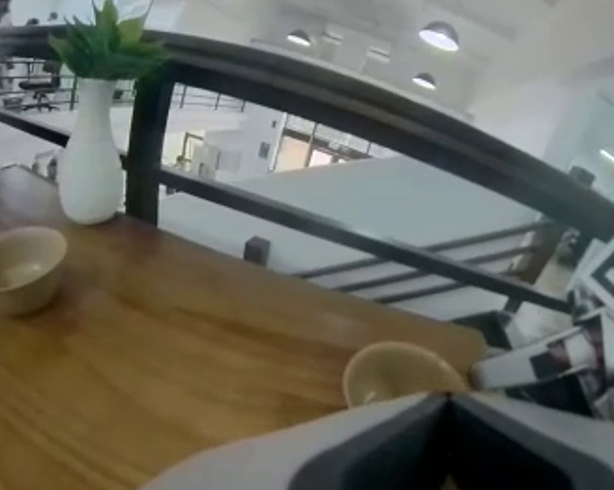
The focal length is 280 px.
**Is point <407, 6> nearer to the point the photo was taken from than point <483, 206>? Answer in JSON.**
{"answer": false}

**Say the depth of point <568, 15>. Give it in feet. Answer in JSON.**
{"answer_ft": 5.7}

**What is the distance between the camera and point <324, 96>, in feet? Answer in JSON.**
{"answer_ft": 1.4}

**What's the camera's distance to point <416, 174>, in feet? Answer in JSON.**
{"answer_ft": 6.3}

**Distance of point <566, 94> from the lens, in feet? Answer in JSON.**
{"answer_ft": 6.5}

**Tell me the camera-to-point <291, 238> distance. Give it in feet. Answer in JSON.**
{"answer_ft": 7.6}

